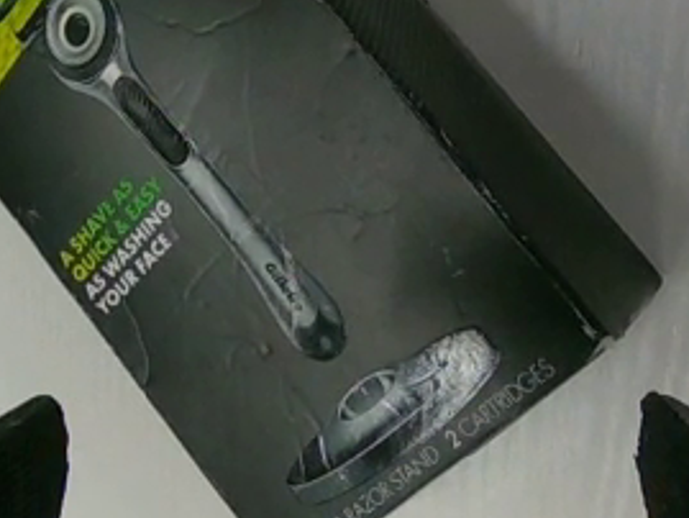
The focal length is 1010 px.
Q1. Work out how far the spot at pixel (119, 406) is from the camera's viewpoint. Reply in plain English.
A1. About 30.9 centimetres from the camera.

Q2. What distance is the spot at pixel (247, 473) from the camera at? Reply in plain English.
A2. It's 22.3 centimetres away.

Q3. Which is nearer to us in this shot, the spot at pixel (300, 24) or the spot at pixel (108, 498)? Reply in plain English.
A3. The spot at pixel (300, 24) is in front.

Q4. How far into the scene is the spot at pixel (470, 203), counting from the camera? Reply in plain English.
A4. Around 18.8 centimetres.

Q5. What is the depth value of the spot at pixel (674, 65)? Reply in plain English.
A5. Approximately 21.7 centimetres.

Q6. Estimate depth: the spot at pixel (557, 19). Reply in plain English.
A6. I'd estimate 22.7 centimetres.

